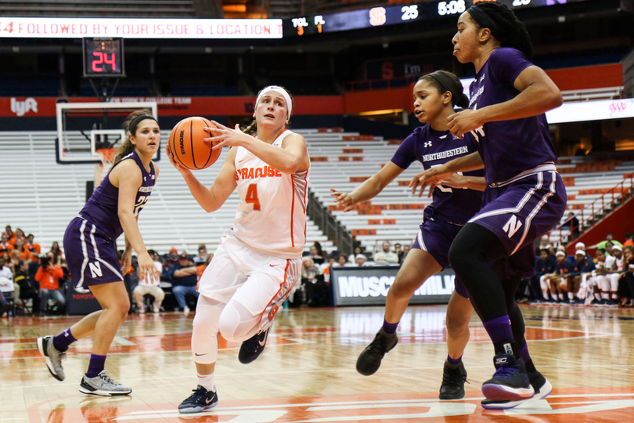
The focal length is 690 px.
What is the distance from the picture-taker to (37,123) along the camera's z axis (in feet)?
86.3

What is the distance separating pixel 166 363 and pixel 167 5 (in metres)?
23.6

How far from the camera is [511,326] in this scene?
154 inches

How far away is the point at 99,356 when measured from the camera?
16.0ft

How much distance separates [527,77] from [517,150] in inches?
15.4

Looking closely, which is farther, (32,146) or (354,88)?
(354,88)

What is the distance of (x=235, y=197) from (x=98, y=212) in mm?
19112

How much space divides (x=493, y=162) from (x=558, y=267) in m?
13.2

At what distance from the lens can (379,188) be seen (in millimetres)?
4371

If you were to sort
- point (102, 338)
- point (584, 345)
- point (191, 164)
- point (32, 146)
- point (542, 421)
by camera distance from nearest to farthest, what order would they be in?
point (542, 421), point (191, 164), point (102, 338), point (584, 345), point (32, 146)

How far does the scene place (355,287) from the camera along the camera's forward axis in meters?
15.3

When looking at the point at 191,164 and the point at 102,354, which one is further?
the point at 102,354

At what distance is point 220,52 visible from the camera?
28141mm

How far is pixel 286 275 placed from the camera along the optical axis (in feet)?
13.3

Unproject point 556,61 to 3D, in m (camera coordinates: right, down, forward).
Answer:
(9.45, -5.90, 27.23)

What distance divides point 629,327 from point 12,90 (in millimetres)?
25134

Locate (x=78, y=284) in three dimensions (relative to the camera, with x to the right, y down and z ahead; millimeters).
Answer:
(-1680, 516, 4875)

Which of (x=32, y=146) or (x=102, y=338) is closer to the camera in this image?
(x=102, y=338)

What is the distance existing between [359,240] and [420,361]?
14024 millimetres

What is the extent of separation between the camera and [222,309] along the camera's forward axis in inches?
156

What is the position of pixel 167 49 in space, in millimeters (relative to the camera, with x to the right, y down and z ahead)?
(-5924, -6388, 27328)

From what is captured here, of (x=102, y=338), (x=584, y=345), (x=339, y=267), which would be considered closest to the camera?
(x=102, y=338)

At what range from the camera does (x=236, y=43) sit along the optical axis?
88.4 feet
